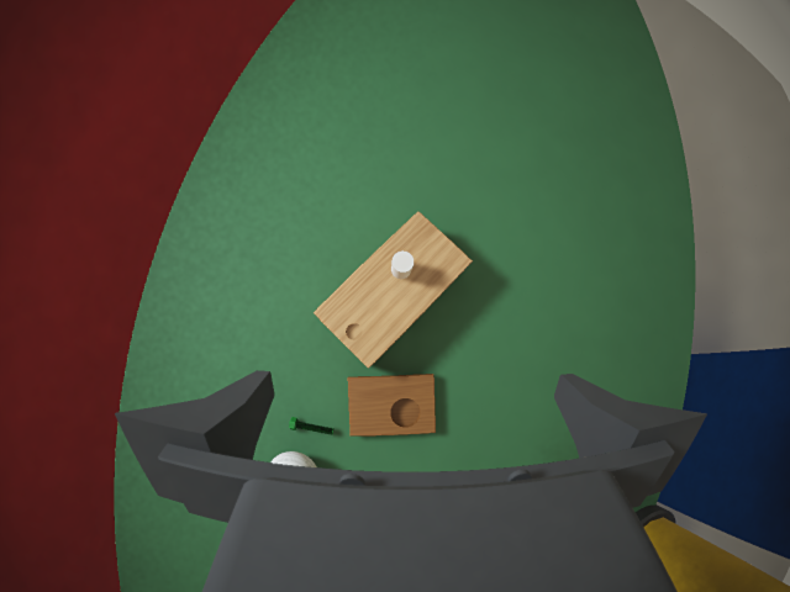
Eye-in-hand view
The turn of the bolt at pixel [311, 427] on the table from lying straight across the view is 9°.
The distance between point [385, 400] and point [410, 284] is 9 centimeters.
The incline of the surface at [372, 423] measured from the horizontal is 0°.
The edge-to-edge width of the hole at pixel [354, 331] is 1 centimeter.
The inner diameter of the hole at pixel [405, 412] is 2 centimeters.
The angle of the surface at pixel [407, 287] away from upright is 90°.
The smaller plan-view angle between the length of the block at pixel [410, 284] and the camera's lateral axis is 46°.
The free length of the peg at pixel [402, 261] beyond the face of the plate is 2 centimeters.
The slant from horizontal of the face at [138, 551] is 0°.
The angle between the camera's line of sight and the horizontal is 81°.
